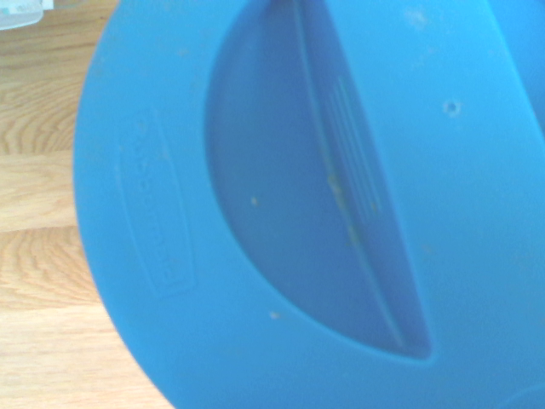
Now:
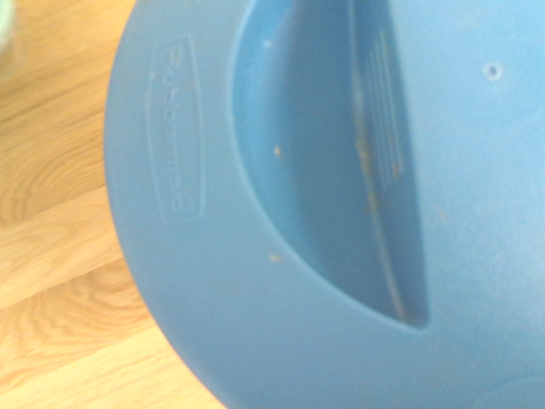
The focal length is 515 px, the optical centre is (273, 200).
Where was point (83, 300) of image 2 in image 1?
[72, 251]
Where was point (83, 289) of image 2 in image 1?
[74, 240]
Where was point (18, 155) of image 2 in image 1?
[58, 87]
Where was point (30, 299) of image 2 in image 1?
[21, 232]
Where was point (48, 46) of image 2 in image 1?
out of view
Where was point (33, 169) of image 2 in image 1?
[68, 106]
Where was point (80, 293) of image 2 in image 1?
[71, 243]
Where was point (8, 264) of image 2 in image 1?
[12, 191]
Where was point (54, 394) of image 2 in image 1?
[12, 335]
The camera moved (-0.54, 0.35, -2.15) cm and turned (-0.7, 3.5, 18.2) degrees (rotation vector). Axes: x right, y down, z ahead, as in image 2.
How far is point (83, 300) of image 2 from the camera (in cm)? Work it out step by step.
Same point in image 1: (72, 251)
Lens distortion: small
Without the rotation = (72, 251) rotated by (0.7, -3.5, -18.2) degrees = (62, 313)
Parallax in x = 62 - 83 = -21 px
Pixels from centre = 62 - 273 = -211 px
Depth = (focal length × move right - pixels from centre × move ahead) / parallax = (515 × (-0.54) - (-211) × (-2.15)) / (-21) = (-278.1 - 453.65) / (-21) = -731.75 / (-21) = 34.8 cm
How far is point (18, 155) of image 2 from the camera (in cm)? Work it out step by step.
Same point in image 1: (58, 87)
Lens distortion: small
Without the rotation = (58, 87) rotated by (0.7, -3.5, -18.2) degrees = (-7, 157)
Parallax in x = -7 - 18 = -25 px
Pixels from centre = -7 - 273 = -280 px
Depth = (focal length × move right - pixels from centre × move ahead) / parallax = (515 × (-0.54) - (-280) × (-2.15)) / (-25) = (-278.1 - 602) / (-25) = -880.1 / (-25) = 35.2 cm
